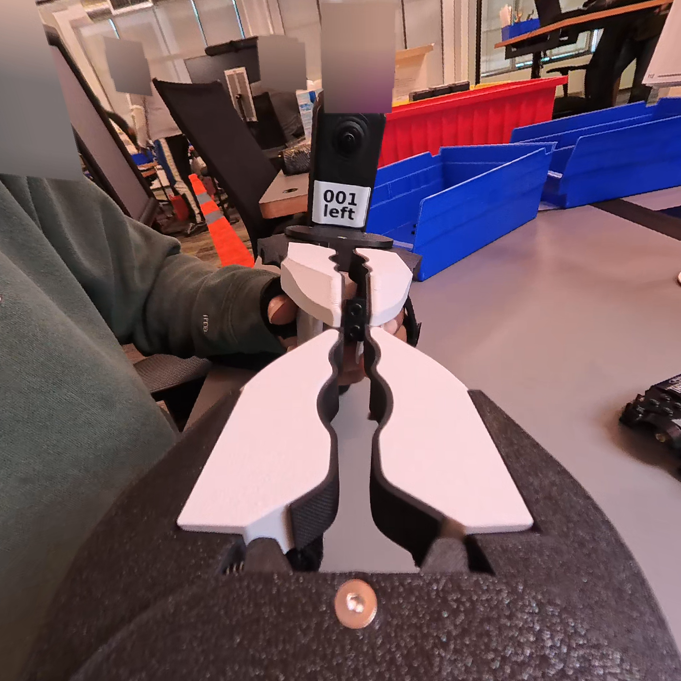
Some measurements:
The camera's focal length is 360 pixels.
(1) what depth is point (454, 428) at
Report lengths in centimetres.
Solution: 8.2 centimetres
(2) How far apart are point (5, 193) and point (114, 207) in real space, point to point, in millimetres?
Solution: 102 millimetres
